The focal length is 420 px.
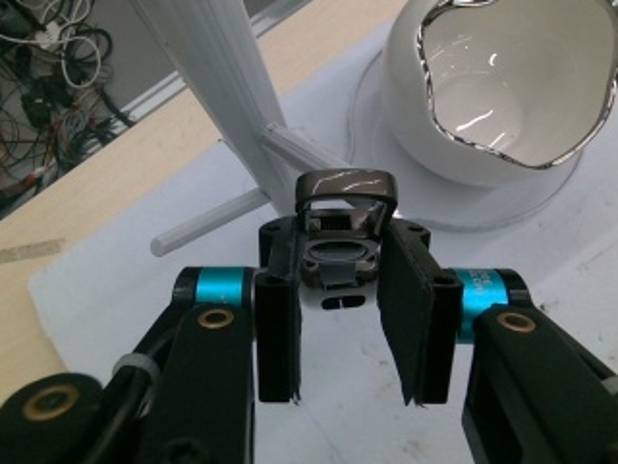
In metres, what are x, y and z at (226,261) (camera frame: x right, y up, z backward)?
(-0.062, -0.022, -0.313)

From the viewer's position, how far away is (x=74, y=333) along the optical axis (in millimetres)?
307

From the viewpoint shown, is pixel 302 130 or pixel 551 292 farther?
pixel 302 130

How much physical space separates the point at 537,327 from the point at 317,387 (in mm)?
234

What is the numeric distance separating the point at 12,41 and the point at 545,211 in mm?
1396

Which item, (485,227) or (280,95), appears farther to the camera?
(280,95)

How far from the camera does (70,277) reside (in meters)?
0.321

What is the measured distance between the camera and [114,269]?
0.319m

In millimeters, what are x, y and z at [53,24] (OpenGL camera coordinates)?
(-726, 589, -1153)

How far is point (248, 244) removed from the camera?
1.032 feet

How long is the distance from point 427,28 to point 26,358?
36.4 centimetres

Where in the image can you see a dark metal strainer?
(340, 232)

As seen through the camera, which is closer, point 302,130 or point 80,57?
point 302,130

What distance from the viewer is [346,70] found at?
33.9cm

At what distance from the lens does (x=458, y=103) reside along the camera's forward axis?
0.308 meters

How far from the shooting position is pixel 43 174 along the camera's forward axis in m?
1.070

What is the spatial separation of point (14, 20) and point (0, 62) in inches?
5.10

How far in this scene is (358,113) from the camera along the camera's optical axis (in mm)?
319
